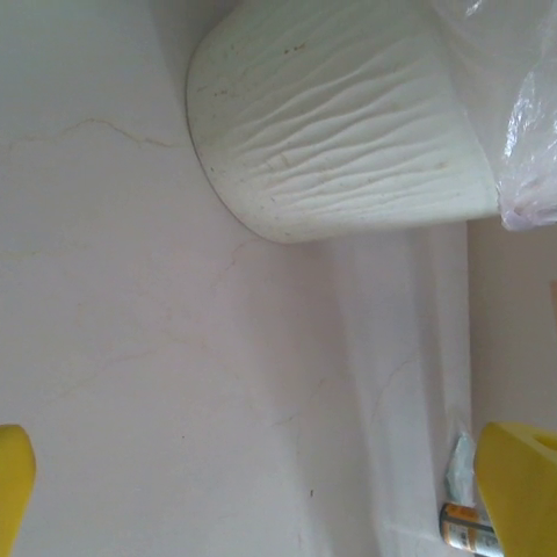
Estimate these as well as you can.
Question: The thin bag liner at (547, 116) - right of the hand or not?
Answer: Yes.

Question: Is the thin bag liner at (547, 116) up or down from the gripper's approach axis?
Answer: Up.

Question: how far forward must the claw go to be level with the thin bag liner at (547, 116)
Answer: 131mm.

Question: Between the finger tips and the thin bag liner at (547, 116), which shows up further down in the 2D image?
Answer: The finger tips.

